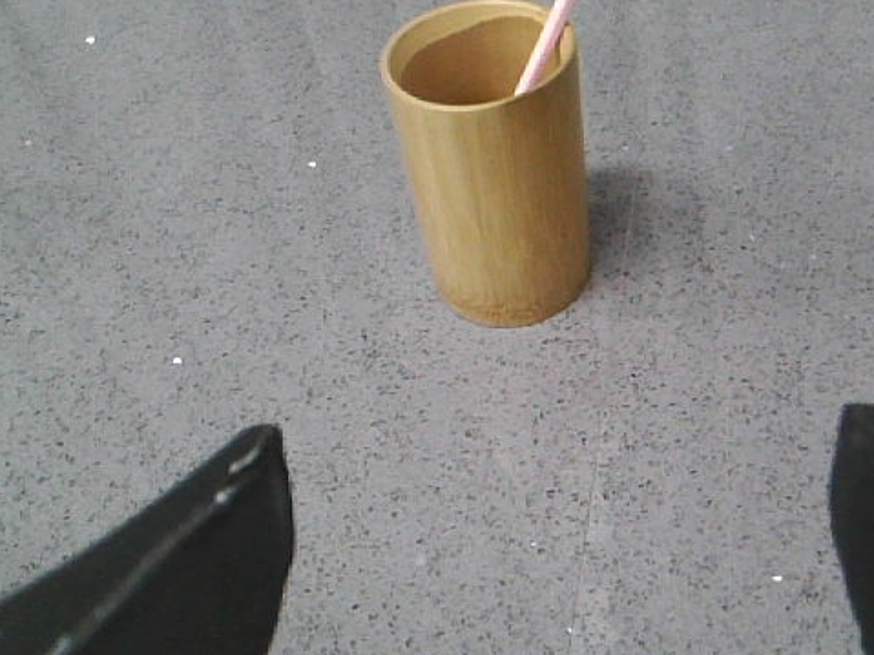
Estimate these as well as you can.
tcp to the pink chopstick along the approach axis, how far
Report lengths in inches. 10.7 in
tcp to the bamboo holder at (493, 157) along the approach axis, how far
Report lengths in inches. 9.3 in
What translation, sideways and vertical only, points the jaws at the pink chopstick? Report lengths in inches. Left by 0.2 in, then up by 0.9 in
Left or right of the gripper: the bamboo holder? Left
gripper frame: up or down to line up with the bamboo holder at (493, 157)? Down
